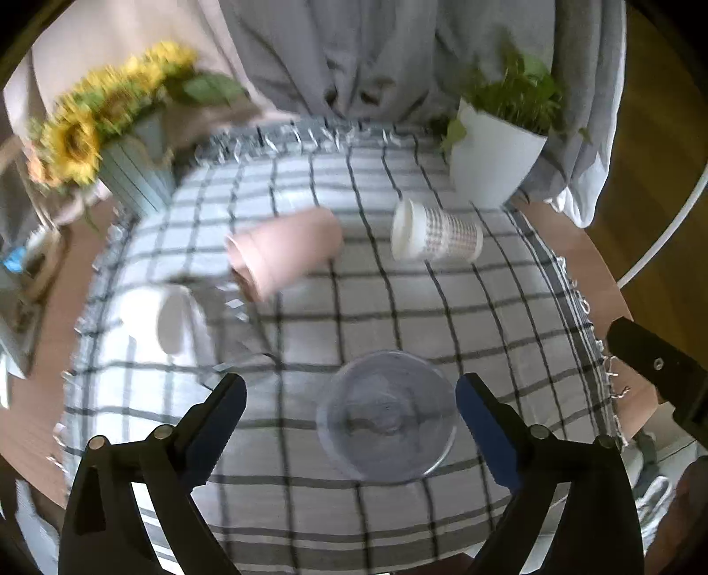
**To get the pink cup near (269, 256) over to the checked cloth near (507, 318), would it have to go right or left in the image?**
Right.

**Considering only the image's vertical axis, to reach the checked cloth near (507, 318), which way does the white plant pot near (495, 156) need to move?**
Down.

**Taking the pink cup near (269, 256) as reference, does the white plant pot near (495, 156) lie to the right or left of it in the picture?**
Right.

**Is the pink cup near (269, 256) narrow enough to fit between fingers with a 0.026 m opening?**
No.

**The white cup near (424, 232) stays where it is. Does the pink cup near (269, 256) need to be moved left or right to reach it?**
Right.

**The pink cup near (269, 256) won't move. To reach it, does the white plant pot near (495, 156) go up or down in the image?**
Down.

